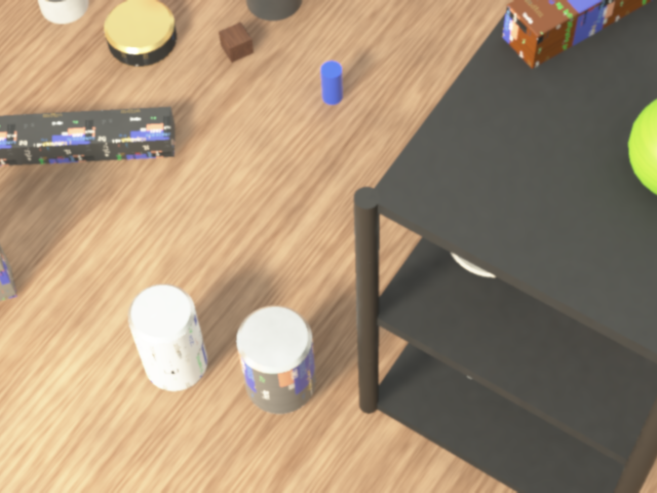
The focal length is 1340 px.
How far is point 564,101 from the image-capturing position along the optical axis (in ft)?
3.548

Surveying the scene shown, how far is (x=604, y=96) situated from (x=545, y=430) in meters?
0.413

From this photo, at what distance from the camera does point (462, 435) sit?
4.453 feet

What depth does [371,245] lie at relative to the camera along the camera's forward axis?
1.087 metres

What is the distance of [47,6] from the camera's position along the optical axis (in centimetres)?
163.5

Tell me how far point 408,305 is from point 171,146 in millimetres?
441

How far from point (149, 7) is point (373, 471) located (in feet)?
2.093

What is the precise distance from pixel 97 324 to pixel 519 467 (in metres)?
0.476

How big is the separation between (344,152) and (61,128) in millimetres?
326

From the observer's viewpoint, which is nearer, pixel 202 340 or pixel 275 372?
pixel 275 372

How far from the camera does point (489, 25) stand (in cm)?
163.8

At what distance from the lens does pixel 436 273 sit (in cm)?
122.9

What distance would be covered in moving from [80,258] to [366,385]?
376mm

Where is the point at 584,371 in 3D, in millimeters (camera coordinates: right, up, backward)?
(225, -109, -1176)

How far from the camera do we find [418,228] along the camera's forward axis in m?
1.031

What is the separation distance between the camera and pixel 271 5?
5.334 ft

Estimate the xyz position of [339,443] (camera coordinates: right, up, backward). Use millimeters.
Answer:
(11, -201, -1372)

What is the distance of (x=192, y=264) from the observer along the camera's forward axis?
148.3 centimetres

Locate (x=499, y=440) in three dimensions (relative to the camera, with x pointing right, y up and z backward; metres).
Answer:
(0.173, -0.196, -1.354)
